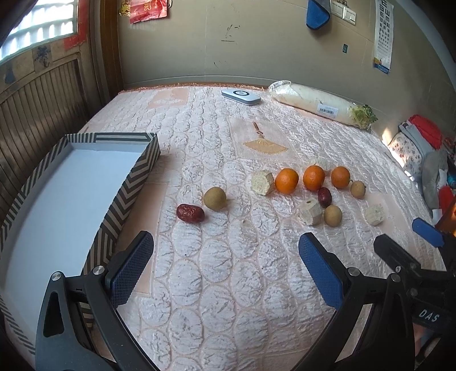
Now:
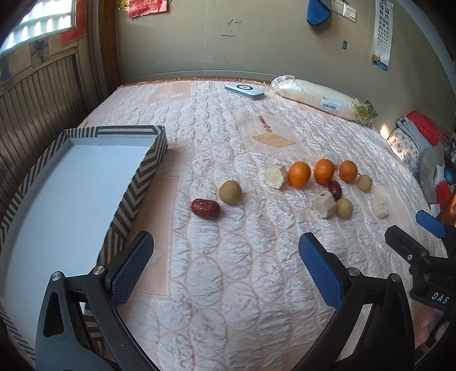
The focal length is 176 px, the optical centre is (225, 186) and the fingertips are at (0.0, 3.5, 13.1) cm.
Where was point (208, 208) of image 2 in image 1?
[192, 214]
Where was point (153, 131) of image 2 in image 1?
[146, 138]
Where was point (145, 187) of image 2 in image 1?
[135, 192]
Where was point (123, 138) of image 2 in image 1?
[118, 144]
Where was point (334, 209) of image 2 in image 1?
[322, 216]
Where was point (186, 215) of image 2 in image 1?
[172, 219]
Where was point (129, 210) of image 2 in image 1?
[120, 213]
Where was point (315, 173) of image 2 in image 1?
[304, 179]
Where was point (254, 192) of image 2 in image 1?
[239, 199]
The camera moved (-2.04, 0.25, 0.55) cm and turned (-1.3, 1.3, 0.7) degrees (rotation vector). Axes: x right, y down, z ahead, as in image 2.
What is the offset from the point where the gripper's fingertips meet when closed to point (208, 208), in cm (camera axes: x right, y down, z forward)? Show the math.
Same point in image 1: (192, 214)
Lens distortion: small
Corrected for the turn = (192, 214) rotated by (1.3, -1.3, -0.7) degrees = (188, 210)
Parallax in x = 188 - 208 = -20 px
Pixels from centre = 188 - 225 = -37 px
Depth = (focal length * move right - pixels from centre * move ahead) / parallax = (176 * (-2.04) - (-37) * 0.55) / (-20) = (-359.04 - (-20.35)) / (-20) = -338.69 / (-20) = 16.9 cm
Right of the camera = (x - centre x) * depth / focal length = (208 - 225) * 16.9 / 176 = -1.6 cm
Down from the camera = (y - centre y) * depth / focal length = (208 - 186) * 16.9 / 176 = 2.1 cm
From the fingertips = (right, down, depth) - fingertips = (-1.6, 2.1, 16.9) - (0.0, 3.5, 13.1) = (-1.6, -1.4, 3.8) cm
If I closed now, would that point be between the fingertips? no
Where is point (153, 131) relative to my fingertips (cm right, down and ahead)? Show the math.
Same point in image 1: (146, 138)
Lens distortion: too large to triangulate
Depth by eye ≈ 21.1 cm
Right of the camera ≈ -9.5 cm
Down from the camera ≈ -7.3 cm
From the fingertips = (right, down, depth) - fingertips = (-9.5, -7.3, 21.1) - (0.0, 3.5, 13.1) = (-9.5, -10.8, 8.0) cm
If I closed now, would that point be between the fingertips? no
